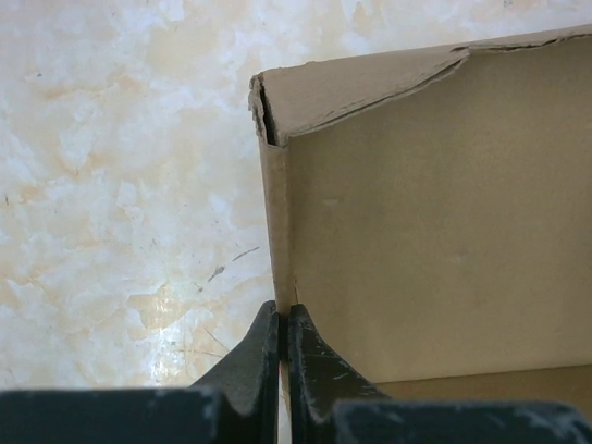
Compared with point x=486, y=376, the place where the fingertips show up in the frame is higher.
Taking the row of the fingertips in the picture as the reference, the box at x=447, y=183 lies above it.
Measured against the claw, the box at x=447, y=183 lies right.
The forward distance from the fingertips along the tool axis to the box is 11 centimetres.
